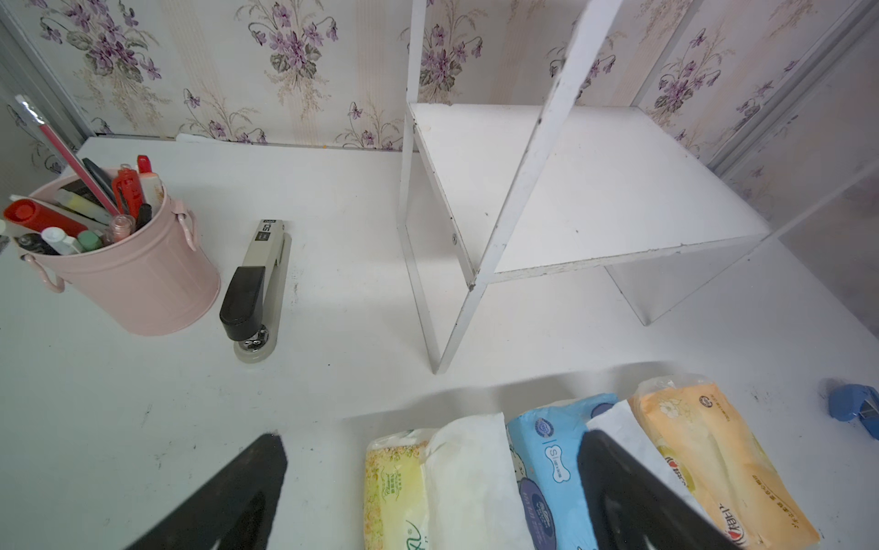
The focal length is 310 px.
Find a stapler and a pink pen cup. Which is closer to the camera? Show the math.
Stapler: pixel (254, 294), depth ≈ 28.0 cm
Pink pen cup: pixel (151, 277), depth ≈ 25.5 cm
Compare the depths: 25.5 < 28.0
Closer: pink pen cup
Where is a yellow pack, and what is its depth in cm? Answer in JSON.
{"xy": [700, 434], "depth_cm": 28.9}
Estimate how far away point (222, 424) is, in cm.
26.7
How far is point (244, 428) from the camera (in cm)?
26.8
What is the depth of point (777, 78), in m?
0.58
